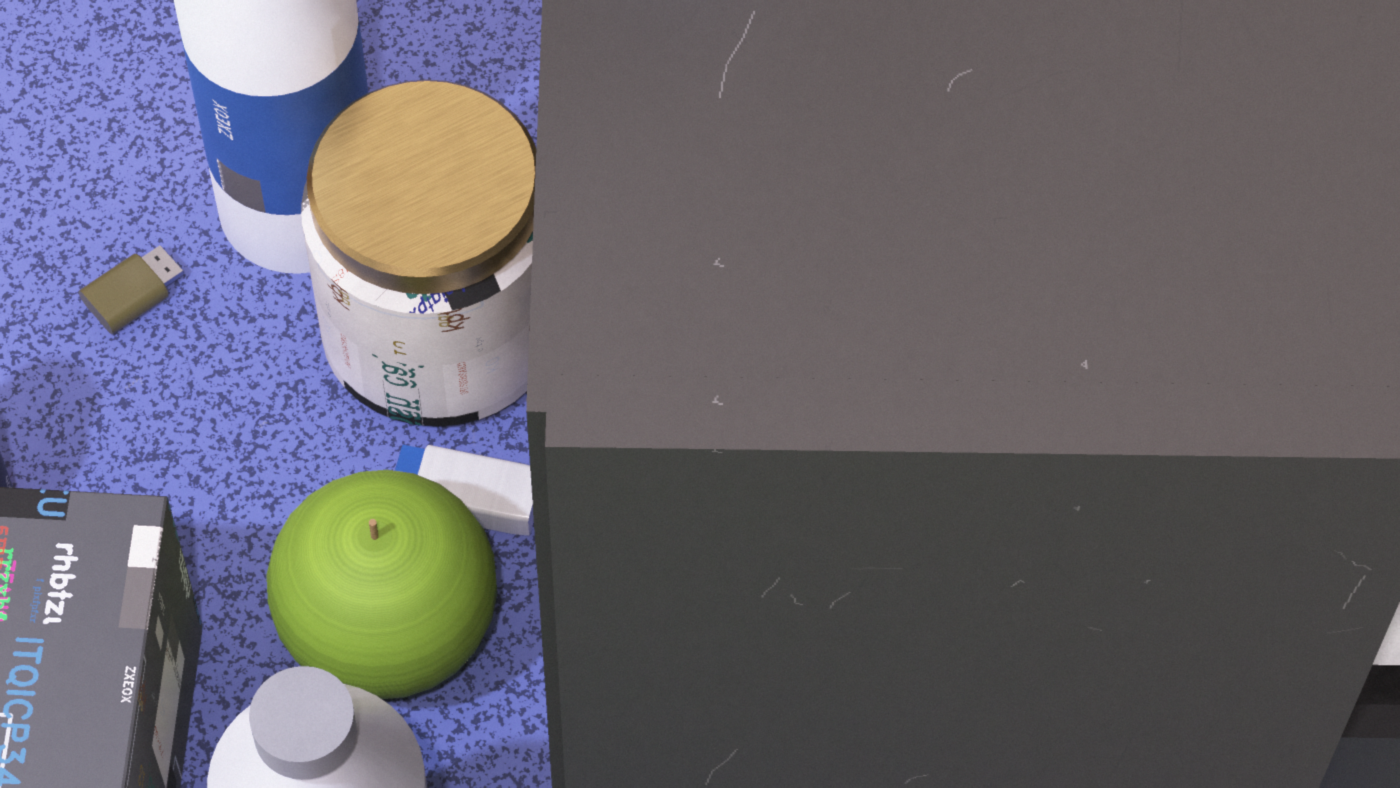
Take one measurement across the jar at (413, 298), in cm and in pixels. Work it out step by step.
Actual size ≈ 12.5 cm
Endpoints: (409, 423), (422, 80)
Apparent size = √((422 - 409)² + (423 - 80)²) = 343 px
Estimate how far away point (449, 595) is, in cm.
112.6
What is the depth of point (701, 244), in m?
0.613
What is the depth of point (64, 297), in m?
1.249
